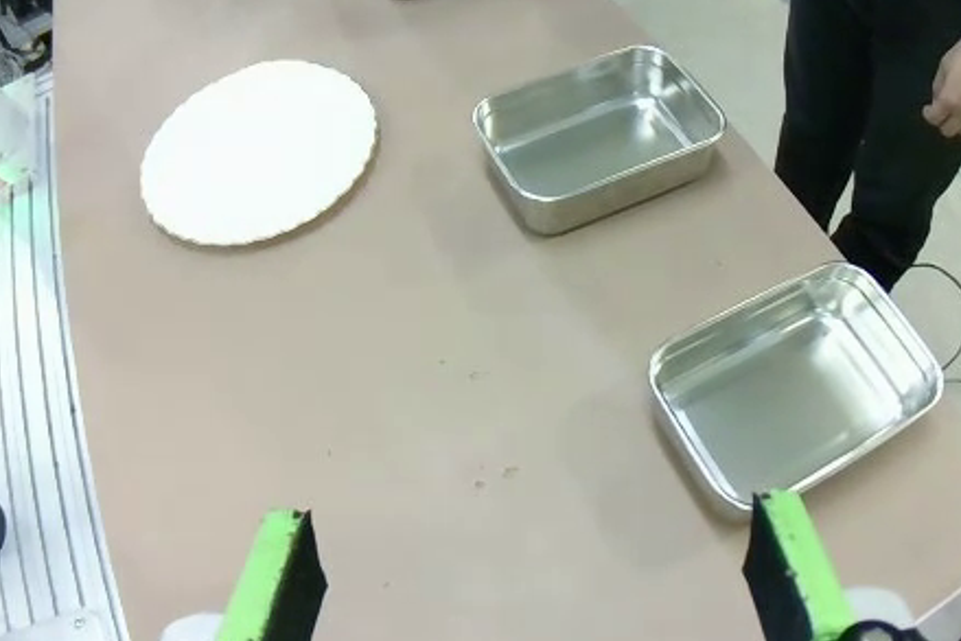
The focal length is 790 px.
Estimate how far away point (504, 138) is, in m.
0.655
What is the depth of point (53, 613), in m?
0.608
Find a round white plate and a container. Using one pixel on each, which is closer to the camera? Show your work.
Round white plate: pixel (268, 145), depth ≈ 68.7 cm
Container: pixel (793, 383), depth ≈ 53.1 cm
Compare the depths: 53.1 < 68.7
Answer: container
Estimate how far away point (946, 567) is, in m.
0.448
